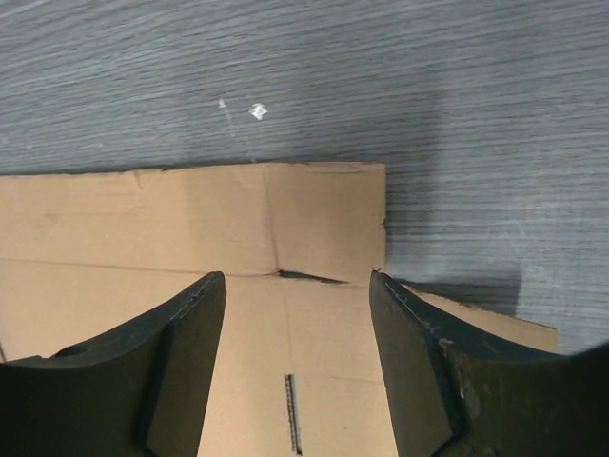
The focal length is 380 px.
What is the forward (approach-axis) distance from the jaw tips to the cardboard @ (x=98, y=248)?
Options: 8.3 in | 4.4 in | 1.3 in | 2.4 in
2.4 in
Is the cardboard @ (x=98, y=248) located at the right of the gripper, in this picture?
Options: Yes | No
No
